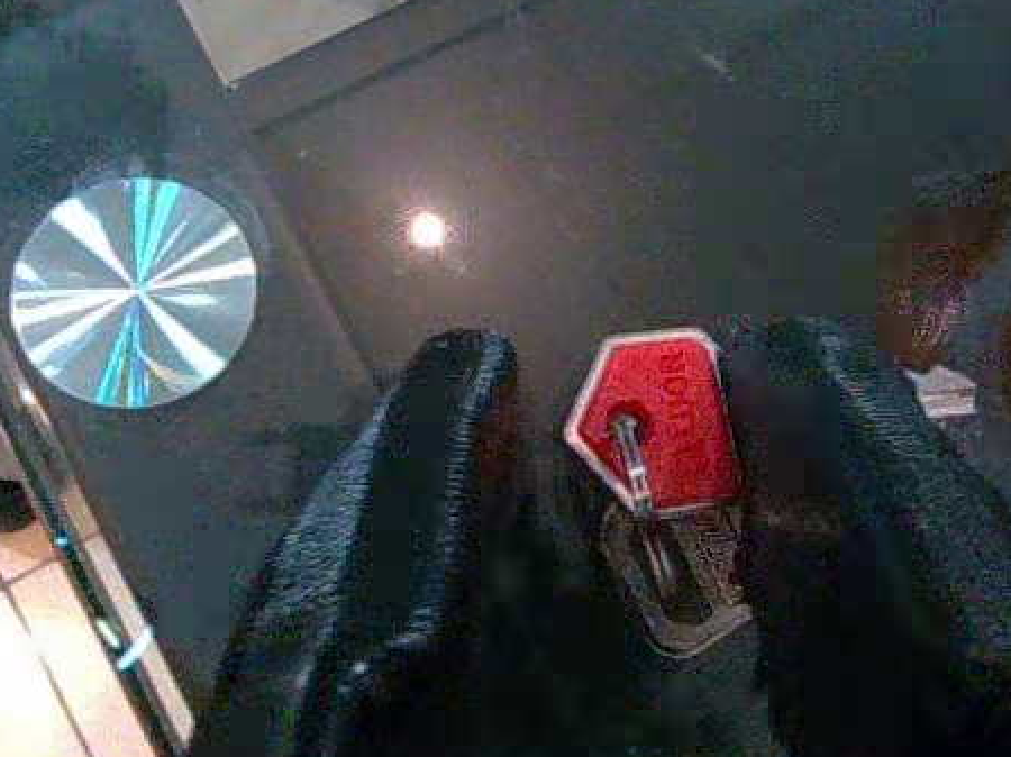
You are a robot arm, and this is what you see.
[INFO] depth to the red key located at column 654, row 385: 96 mm
[INFO] the red key located at column 654, row 385 grasp width: 17 mm
